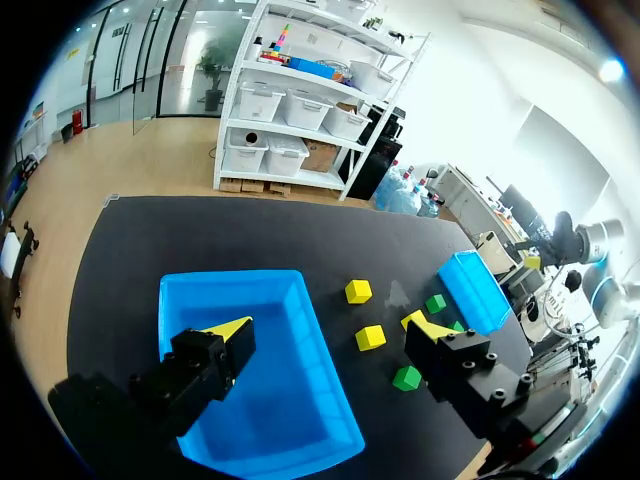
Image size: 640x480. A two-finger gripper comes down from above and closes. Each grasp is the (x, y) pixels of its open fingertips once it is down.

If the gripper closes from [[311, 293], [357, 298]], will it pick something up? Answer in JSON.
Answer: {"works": false, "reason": "finger_hits_object"}

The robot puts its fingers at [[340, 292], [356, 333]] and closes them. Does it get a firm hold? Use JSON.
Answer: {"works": false, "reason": "slips"}

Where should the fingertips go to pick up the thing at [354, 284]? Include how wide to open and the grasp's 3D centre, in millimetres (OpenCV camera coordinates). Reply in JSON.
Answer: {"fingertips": [[334, 293], [375, 296]], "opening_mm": 80, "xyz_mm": [44, 85, 346]}

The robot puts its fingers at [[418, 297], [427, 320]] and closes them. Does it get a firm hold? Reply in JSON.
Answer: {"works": false, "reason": "misses"}

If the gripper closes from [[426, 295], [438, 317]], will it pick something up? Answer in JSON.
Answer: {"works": true}

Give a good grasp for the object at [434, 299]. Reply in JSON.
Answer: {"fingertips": [[426, 296], [439, 316]]}

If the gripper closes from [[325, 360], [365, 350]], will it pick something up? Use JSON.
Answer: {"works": false, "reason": "finger_hits_object"}

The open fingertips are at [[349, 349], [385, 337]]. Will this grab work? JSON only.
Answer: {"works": true}

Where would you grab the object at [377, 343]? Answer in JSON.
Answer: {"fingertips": [[354, 320], [381, 358]]}

